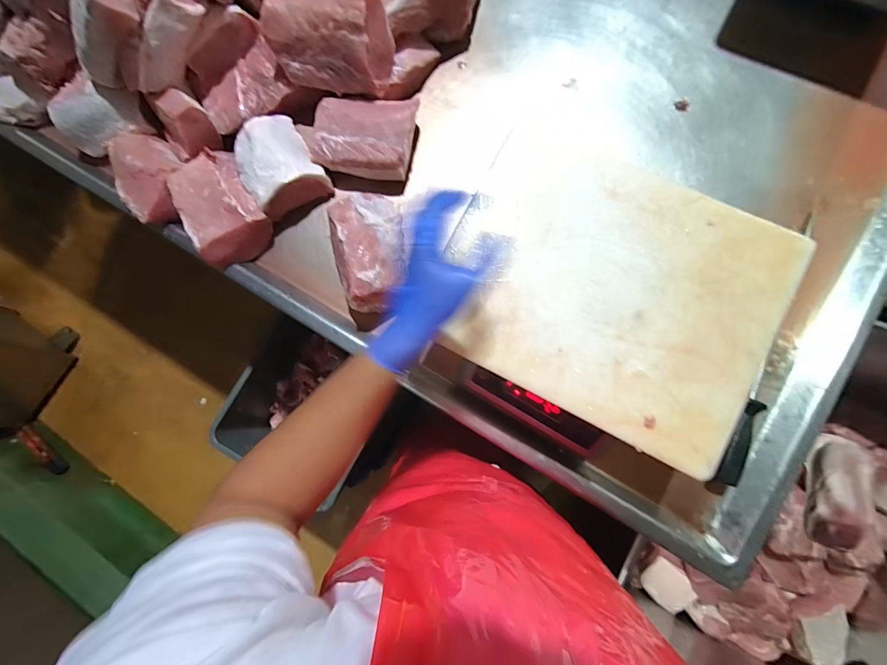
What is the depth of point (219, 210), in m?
0.588
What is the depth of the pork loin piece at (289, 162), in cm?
62.5
